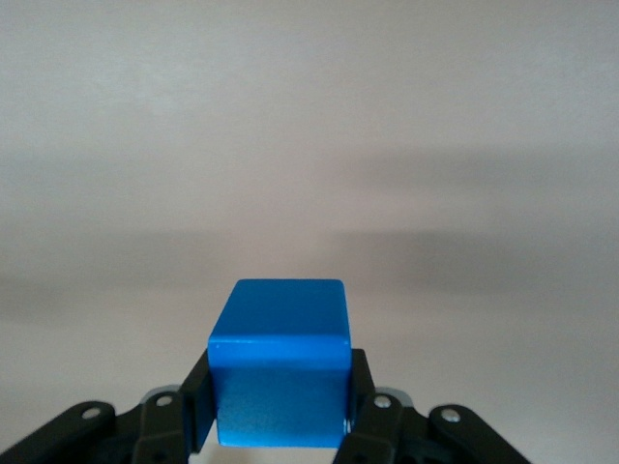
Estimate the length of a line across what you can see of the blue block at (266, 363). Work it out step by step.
True size ~ 5.1 cm
Edges: (209, 363), (351, 363)
Apparent size = 351 - 209 = 142 px
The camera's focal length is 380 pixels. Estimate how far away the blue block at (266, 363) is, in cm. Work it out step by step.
Depth = focal length * true size / apparent size = 380 * 5.1 / 142 = 13.6 cm
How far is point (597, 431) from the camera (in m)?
0.405
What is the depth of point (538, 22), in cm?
28.9
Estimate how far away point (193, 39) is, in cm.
30.2
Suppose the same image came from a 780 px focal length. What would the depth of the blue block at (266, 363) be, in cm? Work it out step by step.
Depth = focal length * true size / apparent size = 780 * 5.1 / 142 = 28.0 cm
